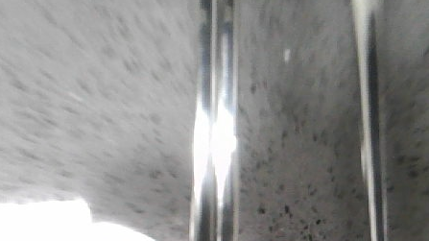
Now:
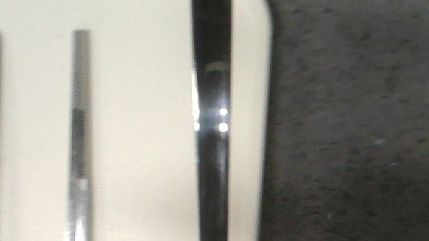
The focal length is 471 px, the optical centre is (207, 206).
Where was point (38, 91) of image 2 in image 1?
out of view
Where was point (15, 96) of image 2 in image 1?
out of view
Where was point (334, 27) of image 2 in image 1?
out of view
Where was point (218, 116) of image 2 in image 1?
moved
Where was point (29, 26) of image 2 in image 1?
out of view
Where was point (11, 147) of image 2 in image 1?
out of view
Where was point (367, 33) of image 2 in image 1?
out of view
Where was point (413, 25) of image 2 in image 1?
out of view
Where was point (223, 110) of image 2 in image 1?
moved
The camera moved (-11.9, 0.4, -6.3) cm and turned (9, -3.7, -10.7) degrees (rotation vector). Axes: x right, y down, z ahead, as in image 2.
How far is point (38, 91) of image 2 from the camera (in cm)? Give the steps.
Same point in image 1: out of view, so can't triangulate
Depth ≈ 24.4 cm
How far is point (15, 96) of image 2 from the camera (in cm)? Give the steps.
Same point in image 1: out of view, so can't triangulate
Depth ≈ 24.5 cm
